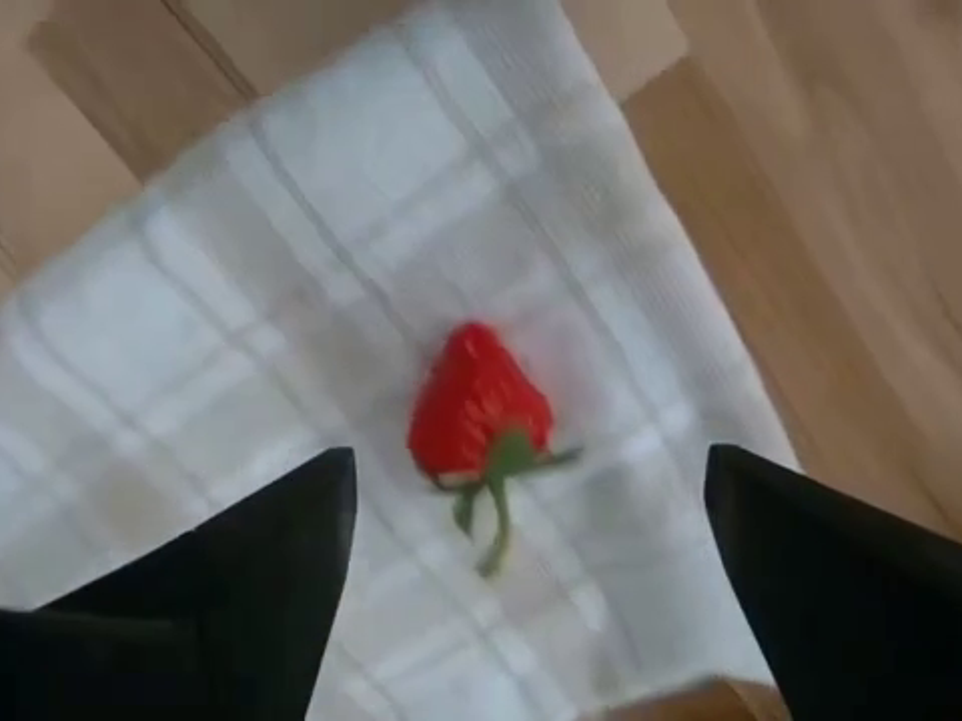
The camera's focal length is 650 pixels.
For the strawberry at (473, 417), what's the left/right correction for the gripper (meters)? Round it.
0.01 meters left

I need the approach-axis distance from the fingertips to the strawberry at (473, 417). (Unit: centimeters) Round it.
roughly 3 centimeters

